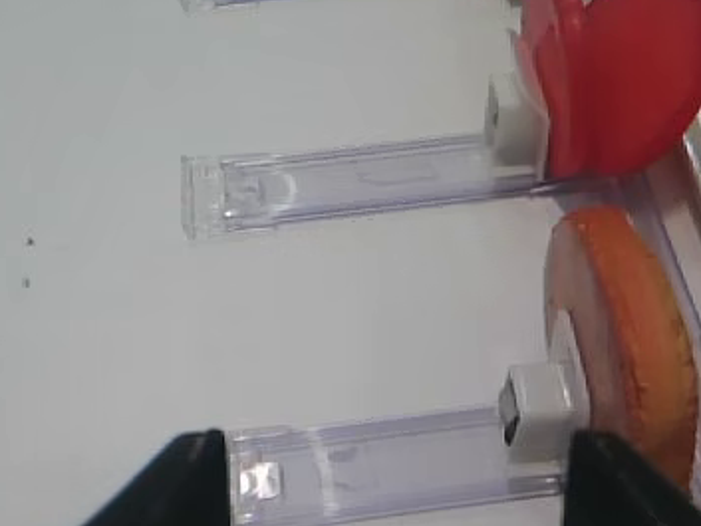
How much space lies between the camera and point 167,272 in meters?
0.400

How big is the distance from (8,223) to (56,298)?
49mm

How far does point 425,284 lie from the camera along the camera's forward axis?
1.258ft

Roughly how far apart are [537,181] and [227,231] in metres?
0.130

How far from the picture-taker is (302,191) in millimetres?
416

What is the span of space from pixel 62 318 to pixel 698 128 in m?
0.273

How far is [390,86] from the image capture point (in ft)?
1.479

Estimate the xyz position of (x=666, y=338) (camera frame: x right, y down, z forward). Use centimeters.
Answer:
(8.2, 2.0, 25.2)

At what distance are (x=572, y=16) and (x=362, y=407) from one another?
160 millimetres

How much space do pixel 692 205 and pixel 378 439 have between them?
154 mm

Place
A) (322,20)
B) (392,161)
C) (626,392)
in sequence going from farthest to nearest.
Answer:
(322,20) → (392,161) → (626,392)

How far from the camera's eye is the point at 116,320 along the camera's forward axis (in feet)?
1.278

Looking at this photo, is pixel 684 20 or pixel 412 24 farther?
pixel 412 24

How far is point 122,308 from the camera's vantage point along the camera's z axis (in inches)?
15.44

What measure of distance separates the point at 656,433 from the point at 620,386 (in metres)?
0.015

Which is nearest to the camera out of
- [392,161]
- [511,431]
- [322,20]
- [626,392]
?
[626,392]

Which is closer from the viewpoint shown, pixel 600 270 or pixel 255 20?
pixel 600 270

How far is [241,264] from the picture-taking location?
0.398 meters

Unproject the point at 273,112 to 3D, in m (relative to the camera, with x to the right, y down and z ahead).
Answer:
(-0.036, -0.069, 0.447)

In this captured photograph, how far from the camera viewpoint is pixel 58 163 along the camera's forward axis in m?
0.441

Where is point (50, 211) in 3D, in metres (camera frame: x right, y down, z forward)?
(-0.129, -0.022, 0.425)

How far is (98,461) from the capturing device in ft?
1.164

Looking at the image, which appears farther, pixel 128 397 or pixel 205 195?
pixel 205 195
